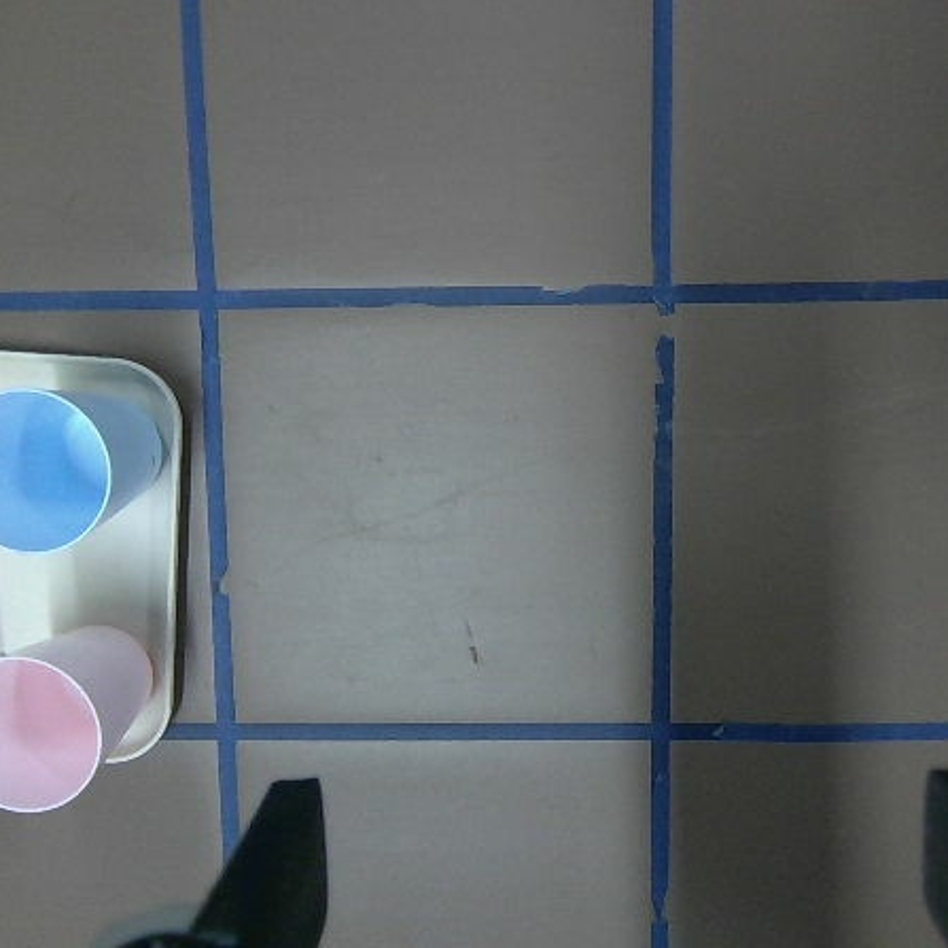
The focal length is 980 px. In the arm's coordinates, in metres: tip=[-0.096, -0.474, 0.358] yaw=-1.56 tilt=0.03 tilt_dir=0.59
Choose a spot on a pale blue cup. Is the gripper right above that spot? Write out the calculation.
Pale blue cup: at (43, 465)
Going straight down, the gripper lands at: (584, 492)
Error right in the image ≈ -0.277 m
Error up in the image ≈ 0.022 m
Image right, in the arm's axes = (cos(yaw), sin(yaw)) = (cos(-1.56), sin(-1.56)) = (0.011, -1.000)
Image up, in the arm's axes = (-sin(yaw), cos(yaw)) = (1.000, 0.011)
Move = error right * image right + error up * image up = -0.277 * (0.011, -1.000) + 0.022 * (1.000, 0.011) = (0.019, 0.277) m
Target = tip + move = (-0.096, -0.474) + (0.019, 0.277) = (-0.077, -0.197) m
Length of the move = sqrt(0.019^2 + 0.277^2) = 0.278 m
Lined up (within 0.02 m)? 0.278 >= 0.02, so no
